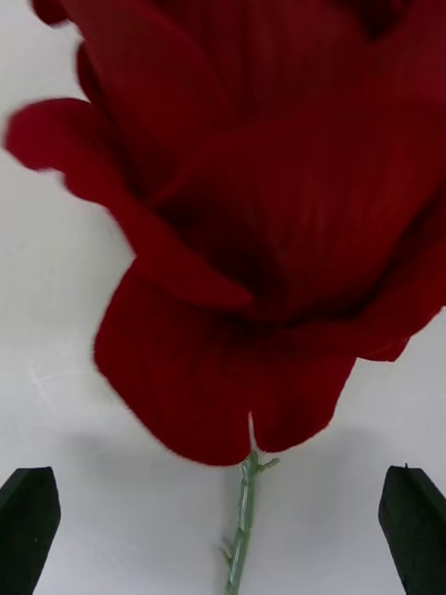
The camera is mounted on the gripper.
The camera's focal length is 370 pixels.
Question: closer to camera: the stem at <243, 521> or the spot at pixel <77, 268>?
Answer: The spot at pixel <77, 268>.

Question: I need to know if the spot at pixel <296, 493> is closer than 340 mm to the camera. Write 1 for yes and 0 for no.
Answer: 1

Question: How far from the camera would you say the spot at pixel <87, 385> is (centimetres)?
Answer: Around 13 cm.

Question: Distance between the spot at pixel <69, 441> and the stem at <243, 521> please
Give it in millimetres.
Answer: Around 81 mm.

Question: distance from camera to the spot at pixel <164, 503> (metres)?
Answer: Around 0.15 m.

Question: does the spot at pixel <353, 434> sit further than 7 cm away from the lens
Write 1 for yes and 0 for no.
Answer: 1

